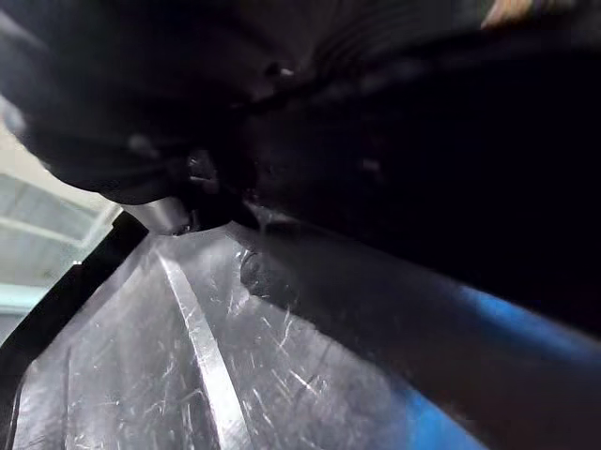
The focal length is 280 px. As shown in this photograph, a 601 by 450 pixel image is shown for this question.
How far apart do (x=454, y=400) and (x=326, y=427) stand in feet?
0.146

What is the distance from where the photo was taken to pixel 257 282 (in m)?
0.093

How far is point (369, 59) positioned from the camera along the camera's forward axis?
0.052 m

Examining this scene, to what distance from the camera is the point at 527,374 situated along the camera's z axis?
4.5 centimetres

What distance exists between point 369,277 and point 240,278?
0.207ft

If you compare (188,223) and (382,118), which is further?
(188,223)

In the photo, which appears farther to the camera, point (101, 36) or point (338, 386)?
point (338, 386)

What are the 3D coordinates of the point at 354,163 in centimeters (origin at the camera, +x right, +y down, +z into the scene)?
(1.3, -1.5, 5.9)

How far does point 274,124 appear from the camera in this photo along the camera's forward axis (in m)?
0.061

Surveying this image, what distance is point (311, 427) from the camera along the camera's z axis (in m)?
0.084

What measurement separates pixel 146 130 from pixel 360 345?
6.4 cm

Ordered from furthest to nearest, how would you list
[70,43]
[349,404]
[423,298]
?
[349,404] > [423,298] > [70,43]

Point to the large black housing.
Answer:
[113,251]

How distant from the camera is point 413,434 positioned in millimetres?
69

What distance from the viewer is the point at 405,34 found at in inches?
1.96

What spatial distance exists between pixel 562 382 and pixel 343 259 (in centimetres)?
4.5

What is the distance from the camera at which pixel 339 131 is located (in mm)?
58

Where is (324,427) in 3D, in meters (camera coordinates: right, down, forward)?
(0.009, 0.056, 0.082)
